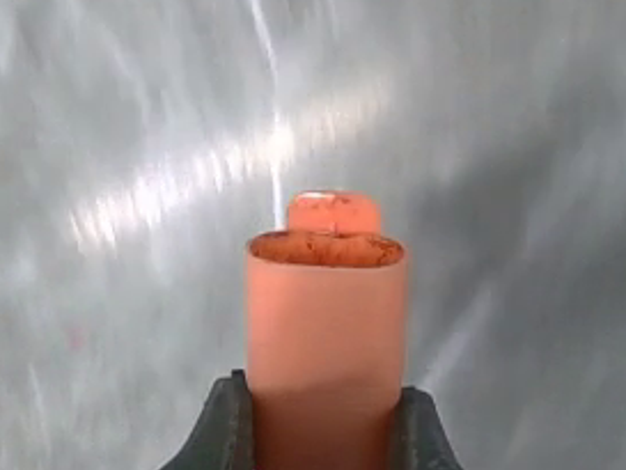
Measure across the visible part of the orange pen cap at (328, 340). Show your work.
Real size ≈ 2.3 cm
Edge pixels: (249, 339), (405, 342)
Size in pixels = √((405 - 249)² + (342 - 339)²) = 156 px
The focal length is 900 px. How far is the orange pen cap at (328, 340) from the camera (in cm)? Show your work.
Distance = focal length × real size / size in pixels = 900 × 2.3 / 156 = 13.3 cm
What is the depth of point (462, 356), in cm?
22.5
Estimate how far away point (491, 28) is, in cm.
21.1
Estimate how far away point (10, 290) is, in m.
0.23
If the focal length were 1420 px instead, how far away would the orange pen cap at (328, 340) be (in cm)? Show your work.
Distance = focal length × real size / size in pixels = 1420 × 2.3 / 156 = 20.9 cm
